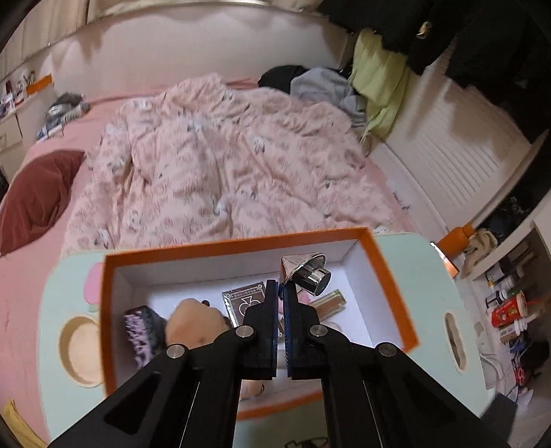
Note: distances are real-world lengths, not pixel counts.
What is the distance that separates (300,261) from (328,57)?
1418mm

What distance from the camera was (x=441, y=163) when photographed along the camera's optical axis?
0.609 meters

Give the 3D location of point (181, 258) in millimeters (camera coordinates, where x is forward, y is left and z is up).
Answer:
(170, 78, -28)

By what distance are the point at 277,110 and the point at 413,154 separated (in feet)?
2.049

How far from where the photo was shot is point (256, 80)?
1.088 meters

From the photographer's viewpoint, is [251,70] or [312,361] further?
[251,70]

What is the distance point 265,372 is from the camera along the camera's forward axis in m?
0.062

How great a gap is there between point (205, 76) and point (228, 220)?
0.847m

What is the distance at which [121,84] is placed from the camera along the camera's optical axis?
873 millimetres

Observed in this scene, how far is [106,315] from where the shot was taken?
0.116 metres

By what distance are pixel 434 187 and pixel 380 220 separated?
0.346 meters

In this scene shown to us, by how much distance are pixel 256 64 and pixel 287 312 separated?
134.9cm

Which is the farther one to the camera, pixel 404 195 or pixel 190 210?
pixel 404 195

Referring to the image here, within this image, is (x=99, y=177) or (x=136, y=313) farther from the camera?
(x=99, y=177)

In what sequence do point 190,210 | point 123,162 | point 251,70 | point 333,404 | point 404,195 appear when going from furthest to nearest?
point 251,70, point 404,195, point 123,162, point 190,210, point 333,404

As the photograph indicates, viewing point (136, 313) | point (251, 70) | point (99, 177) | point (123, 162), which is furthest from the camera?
point (251, 70)

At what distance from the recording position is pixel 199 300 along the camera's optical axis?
19.7cm

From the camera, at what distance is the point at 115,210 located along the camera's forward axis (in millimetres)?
480

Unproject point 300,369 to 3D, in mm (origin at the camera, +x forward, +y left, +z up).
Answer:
(62, -8, -49)

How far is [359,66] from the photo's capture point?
0.771m

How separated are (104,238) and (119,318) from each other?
16.20 inches

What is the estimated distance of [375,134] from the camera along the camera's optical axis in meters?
0.884

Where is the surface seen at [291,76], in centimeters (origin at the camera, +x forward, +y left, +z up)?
(98.7, -8.2, 79.2)
